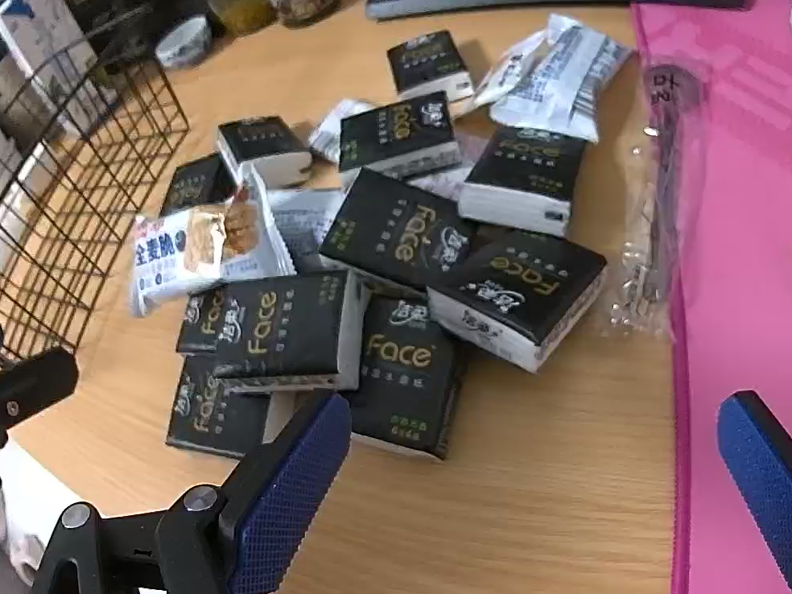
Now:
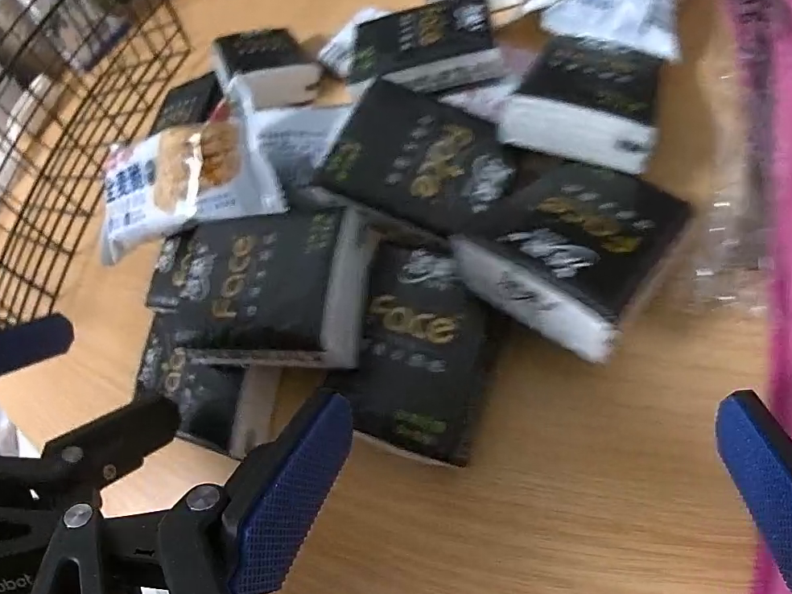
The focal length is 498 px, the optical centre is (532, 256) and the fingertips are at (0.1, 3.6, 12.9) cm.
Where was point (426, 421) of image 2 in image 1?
[414, 422]
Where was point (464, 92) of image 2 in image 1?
[430, 175]
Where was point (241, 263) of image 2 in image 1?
[268, 313]
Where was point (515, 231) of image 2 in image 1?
[472, 282]
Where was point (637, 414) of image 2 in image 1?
[570, 414]
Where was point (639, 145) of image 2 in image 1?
[562, 215]
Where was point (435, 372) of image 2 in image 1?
[418, 388]
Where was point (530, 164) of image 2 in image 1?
[482, 232]
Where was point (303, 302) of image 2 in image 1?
[321, 339]
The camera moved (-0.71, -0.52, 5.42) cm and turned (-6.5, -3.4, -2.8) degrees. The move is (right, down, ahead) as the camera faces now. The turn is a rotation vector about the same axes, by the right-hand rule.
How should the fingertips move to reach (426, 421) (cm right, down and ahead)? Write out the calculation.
Same point in image 1: (414, 422)
Lens distortion: small
Corrected for the turn = (414, 422) rotated by (6.5, 3.4, 2.8) degrees = (442, 355)
Shift in y = 355 - 421 = -66 px
Pixels from centre = 355 - 256 = 99 px
Depth = (focal length * move down - pixels from centre * move ahead) / shift = (498 * (-0.52) - 99 * 5.42) / (-66) = (-258.96 - 536.58) / (-66) = -795.54 / (-66) = 12.1 cm
Right of the camera ~ -2.7 cm
Down from the camera ~ 4.2 cm
Offset = (right, down, depth) - fingertips = (-2.7, 4.2, 12.1) - (0.1, 3.6, 12.9) = (-2.8, 0.6, -0.8) cm
If I closed now, would that point be between the fingertips? maybe
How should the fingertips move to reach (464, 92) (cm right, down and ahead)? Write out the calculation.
Same point in image 1: (430, 175)
Lens distortion: too large to triangulate
Depth ~ 19.2 cm
Right of the camera ~ -2.7 cm
Down from the camera ~ -6.6 cm
Offset = (right, down, depth) - fingertips = (-2.7, -6.6, 19.2) - (0.1, 3.6, 12.9) = (-2.8, -10.2, 6.3) cm
If I closed now, would that point be between the fingertips? no
